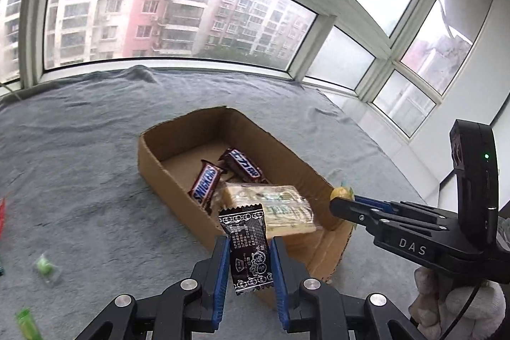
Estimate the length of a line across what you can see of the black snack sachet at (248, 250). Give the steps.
Physical span ≈ 4.8 cm
Edge pixels: (239, 206), (257, 289)
Apparent span = √((257 - 239)² + (289 - 206)²) = 85 px
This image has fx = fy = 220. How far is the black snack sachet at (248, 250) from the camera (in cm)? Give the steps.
Distance = focal length × physical span / apparent span = 220 × 4.8 / 85 = 12.4 cm
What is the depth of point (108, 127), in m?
0.296
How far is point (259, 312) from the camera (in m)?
0.210
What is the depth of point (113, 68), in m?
0.396
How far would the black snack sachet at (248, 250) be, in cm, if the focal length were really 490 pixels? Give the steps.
Distance = focal length × physical span / apparent span = 490 × 4.8 / 85 = 27.7 cm
